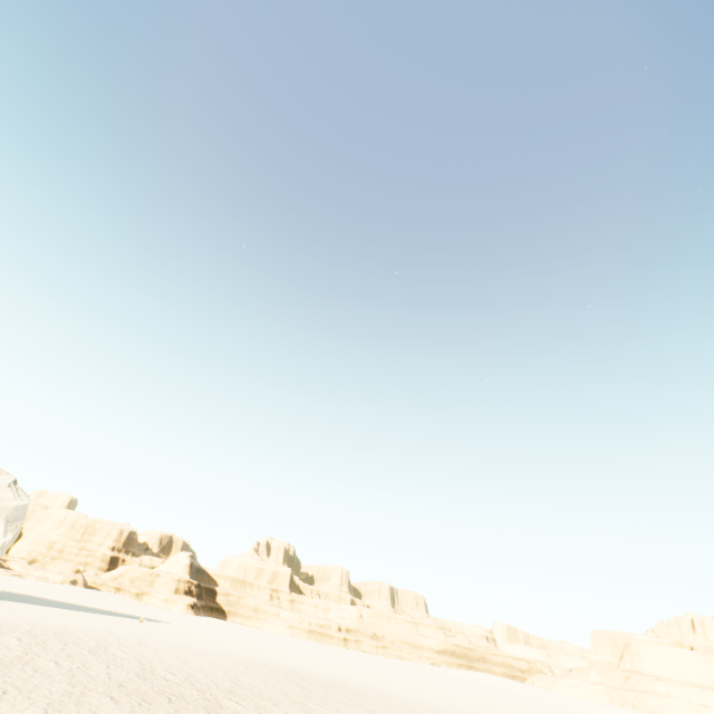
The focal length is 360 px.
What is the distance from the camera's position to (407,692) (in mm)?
22156

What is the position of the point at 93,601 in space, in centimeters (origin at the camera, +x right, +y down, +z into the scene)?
(-3016, 2799, 4081)

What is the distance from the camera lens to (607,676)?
192 ft

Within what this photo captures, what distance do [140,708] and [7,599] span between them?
25218 mm

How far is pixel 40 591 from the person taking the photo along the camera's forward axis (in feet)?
124

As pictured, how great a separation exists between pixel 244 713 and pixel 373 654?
280 ft

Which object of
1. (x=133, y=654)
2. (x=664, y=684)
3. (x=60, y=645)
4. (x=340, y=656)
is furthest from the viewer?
(x=664, y=684)

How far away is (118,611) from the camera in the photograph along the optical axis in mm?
34438

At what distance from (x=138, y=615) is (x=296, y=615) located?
2113 inches

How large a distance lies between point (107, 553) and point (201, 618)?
34.8m

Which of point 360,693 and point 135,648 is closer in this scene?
point 135,648

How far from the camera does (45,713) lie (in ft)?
21.2

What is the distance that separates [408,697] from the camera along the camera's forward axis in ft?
64.6

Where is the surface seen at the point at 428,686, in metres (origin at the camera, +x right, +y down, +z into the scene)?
(5.91, 27.08, 29.33)

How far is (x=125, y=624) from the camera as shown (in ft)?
81.0

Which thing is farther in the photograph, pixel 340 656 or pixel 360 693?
pixel 340 656

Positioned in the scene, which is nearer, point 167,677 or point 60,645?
point 167,677

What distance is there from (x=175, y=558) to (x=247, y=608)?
19.3 metres

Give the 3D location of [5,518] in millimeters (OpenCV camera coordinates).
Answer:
(-23801, 10901, 24141)

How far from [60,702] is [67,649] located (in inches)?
280

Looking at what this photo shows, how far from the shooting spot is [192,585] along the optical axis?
6700 cm

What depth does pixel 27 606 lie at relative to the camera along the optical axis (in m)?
22.2

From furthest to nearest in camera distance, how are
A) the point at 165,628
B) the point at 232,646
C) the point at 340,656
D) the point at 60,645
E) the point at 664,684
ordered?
1. the point at 664,684
2. the point at 340,656
3. the point at 165,628
4. the point at 232,646
5. the point at 60,645
